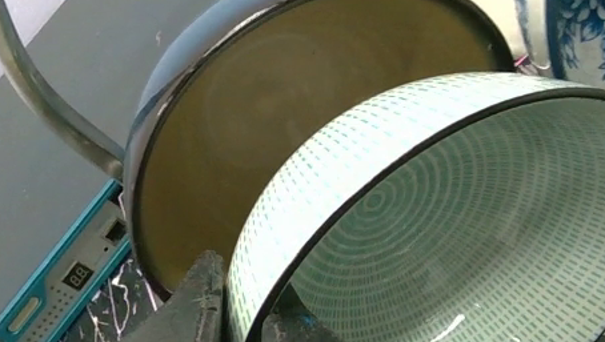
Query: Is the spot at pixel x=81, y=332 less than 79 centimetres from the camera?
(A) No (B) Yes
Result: (B) Yes
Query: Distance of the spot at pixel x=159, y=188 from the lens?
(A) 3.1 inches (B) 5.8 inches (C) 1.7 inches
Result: (B) 5.8 inches
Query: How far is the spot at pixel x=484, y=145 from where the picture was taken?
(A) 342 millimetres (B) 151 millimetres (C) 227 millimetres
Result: (B) 151 millimetres
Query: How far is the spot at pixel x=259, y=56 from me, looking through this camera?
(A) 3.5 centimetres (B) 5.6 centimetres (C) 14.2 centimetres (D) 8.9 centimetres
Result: (C) 14.2 centimetres
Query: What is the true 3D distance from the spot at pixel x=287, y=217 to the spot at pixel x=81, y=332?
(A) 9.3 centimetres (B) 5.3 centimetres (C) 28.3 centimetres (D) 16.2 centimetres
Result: (C) 28.3 centimetres
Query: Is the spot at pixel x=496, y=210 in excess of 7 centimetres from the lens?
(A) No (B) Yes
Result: (B) Yes
